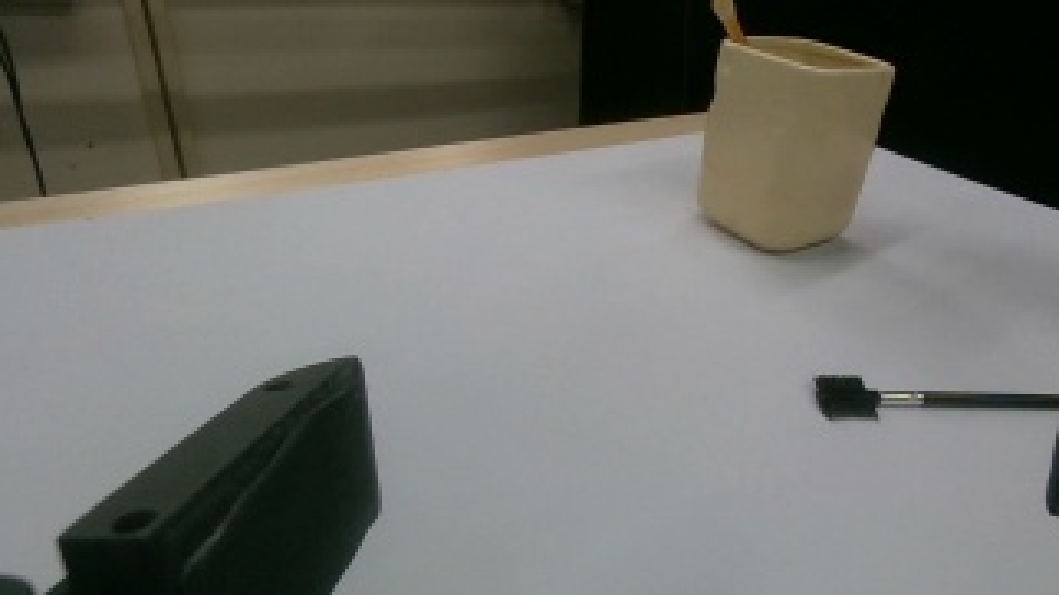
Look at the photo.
(1) Which way should the camera turn, left or right, for the cream square ceramic cup to still be visible after whatever is at the centre of the current view has left the frame?
Solution: Right.
(2) If you kept only the pixel columns with index below width / 2, would the cream square ceramic cup still be visible?
Solution: No.
